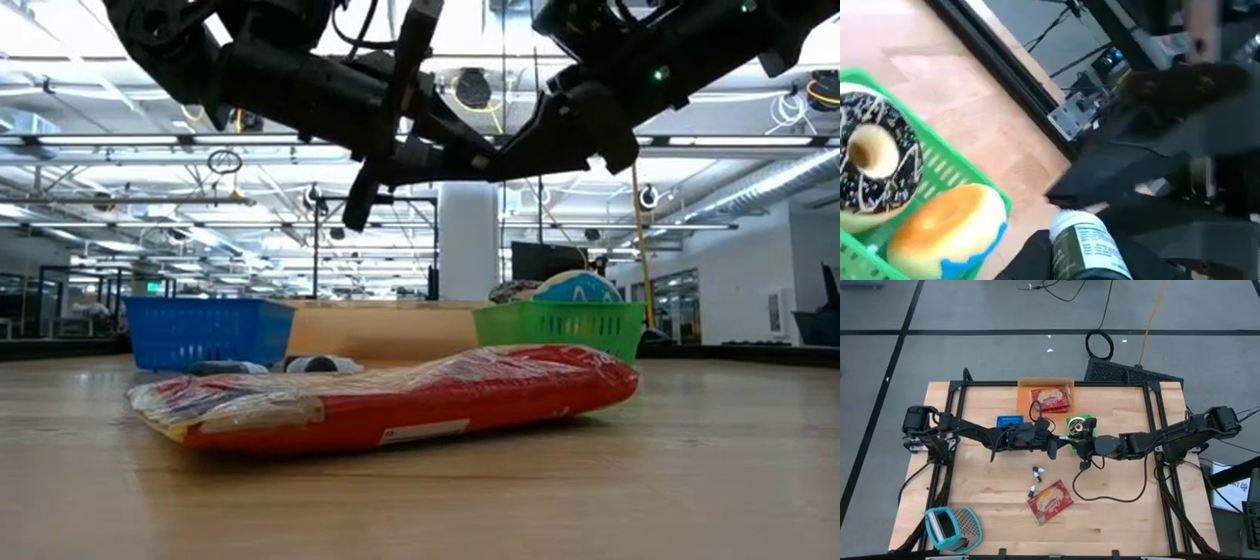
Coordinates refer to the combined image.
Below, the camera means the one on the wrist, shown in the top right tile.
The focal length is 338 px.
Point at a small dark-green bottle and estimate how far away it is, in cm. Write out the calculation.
Location: (1088, 264)
Edges: (1052, 277), (1131, 274)
Apparent size = √((1131 - 1052)² + (277 - 274)²) = 79 px
True size ≈ 1.8 cm
Distance = focal length · true size / apparent size = 338 · 1.8 / 79 = 7.7 cm
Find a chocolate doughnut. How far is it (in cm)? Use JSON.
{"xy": [851, 148], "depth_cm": 18.1}
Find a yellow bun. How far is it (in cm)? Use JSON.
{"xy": [945, 230], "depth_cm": 20.0}
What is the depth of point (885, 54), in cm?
35.6
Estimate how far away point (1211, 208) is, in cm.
14.7
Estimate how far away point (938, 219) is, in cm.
21.2
